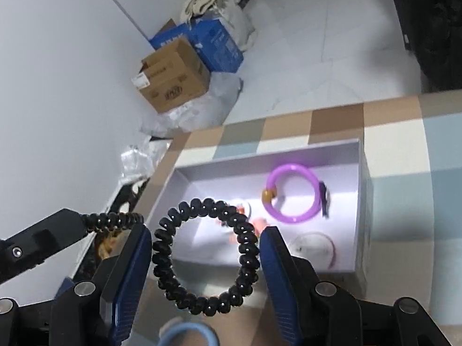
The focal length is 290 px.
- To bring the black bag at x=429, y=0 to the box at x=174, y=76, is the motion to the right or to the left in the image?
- Left
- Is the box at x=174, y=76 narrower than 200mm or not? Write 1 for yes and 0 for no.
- 0
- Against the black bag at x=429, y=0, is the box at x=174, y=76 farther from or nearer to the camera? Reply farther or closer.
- Farther
